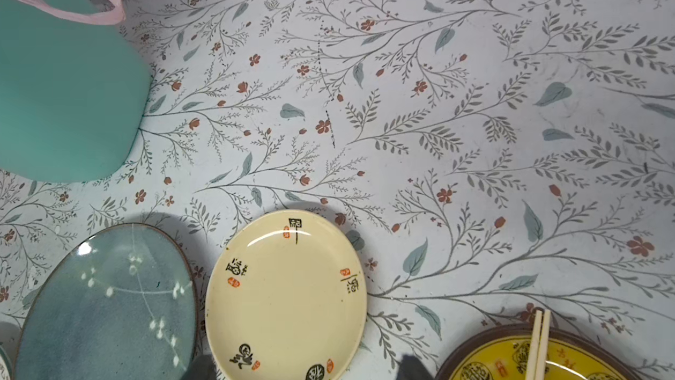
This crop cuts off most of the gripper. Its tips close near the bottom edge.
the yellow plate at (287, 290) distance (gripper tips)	24.6 cm
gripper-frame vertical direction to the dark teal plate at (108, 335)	down
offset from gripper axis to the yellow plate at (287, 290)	left: 2.0 cm and down: 15.3 cm
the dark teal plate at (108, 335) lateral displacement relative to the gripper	left: 20.6 cm
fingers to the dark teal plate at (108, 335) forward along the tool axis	19.7 cm
